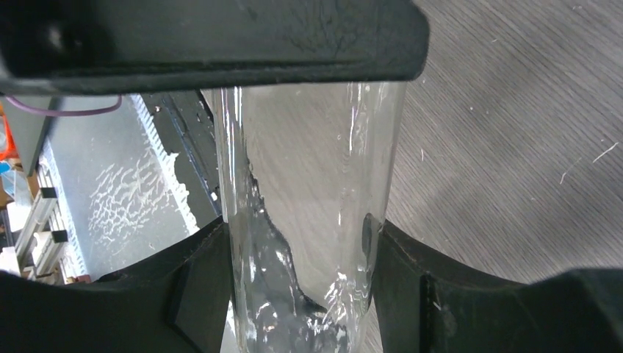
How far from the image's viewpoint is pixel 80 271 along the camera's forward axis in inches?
25.70

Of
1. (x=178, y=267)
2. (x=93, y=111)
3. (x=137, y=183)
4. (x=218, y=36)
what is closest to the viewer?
(x=218, y=36)

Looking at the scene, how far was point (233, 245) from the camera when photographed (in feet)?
0.419

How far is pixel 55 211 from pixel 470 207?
862 mm

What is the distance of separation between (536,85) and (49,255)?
35.84 inches

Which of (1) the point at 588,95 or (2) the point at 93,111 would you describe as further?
(2) the point at 93,111

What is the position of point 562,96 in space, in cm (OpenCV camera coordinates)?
(17.3, -5.7, 21.3)

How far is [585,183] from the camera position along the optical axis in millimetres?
207

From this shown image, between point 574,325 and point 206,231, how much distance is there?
0.106 m

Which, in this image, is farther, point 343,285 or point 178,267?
point 343,285

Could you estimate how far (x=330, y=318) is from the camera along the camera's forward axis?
0.442ft

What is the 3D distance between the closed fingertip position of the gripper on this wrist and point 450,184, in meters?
0.158

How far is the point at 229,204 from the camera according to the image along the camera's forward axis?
0.127 m

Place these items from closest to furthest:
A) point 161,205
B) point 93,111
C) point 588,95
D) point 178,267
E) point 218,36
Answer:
point 218,36 → point 178,267 → point 588,95 → point 161,205 → point 93,111

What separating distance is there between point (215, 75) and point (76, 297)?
4.3cm

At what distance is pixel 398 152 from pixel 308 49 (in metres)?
0.229

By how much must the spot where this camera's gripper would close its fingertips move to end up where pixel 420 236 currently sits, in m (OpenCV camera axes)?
(0.098, 0.029, 0.118)

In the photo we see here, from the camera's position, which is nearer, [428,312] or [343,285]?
[428,312]

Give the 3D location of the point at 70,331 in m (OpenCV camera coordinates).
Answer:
(-0.036, 0.023, 0.048)

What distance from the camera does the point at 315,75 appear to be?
0.065 meters

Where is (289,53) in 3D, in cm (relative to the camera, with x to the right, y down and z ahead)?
(-0.4, -2.5, 6.3)

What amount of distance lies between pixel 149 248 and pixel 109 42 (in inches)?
20.06

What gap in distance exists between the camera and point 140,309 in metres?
0.061

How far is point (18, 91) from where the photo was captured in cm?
5.3

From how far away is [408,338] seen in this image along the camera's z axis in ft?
0.285

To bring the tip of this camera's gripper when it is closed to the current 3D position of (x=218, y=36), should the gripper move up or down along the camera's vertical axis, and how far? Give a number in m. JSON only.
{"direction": "up", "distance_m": 0.046}

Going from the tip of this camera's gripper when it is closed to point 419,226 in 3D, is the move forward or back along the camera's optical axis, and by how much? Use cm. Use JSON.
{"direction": "forward", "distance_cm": 11.9}
